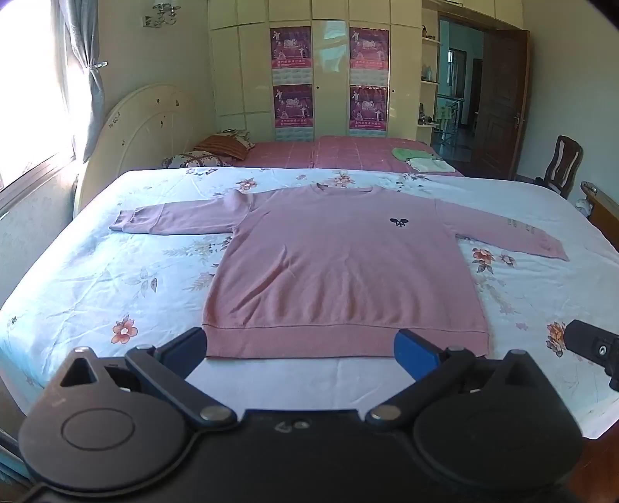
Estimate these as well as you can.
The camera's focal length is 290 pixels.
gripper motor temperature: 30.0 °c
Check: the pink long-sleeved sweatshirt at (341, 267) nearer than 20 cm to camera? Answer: no
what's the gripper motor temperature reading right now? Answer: the gripper motor temperature reads 30.0 °c.
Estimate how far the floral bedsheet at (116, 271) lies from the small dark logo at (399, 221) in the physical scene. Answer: About 64.7 cm, straight-line.
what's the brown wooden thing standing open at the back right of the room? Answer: it's a door.
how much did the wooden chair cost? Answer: can't tell from the photo
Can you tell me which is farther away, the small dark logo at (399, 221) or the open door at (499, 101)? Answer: The farther one is the open door.
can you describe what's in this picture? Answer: a pink long-sleeved top is laid out flat on a bed with a white floral sheet, with a black gripper in front and cream cabinets at the back of the bedroom.
